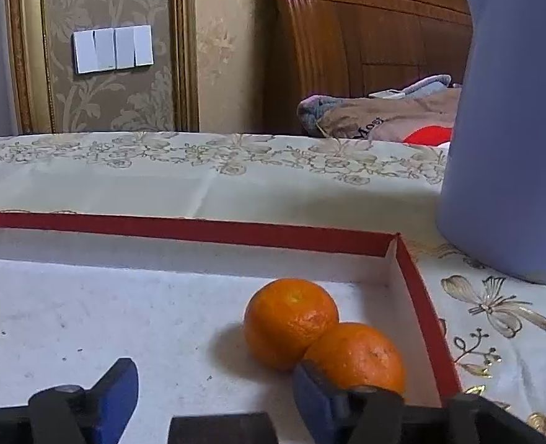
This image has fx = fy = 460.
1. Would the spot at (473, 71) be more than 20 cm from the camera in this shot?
yep
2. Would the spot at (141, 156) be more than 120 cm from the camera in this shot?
nope
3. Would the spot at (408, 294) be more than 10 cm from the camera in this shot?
yep
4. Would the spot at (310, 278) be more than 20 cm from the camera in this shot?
yep
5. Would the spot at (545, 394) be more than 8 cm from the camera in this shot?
yep
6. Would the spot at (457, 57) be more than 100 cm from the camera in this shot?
yep
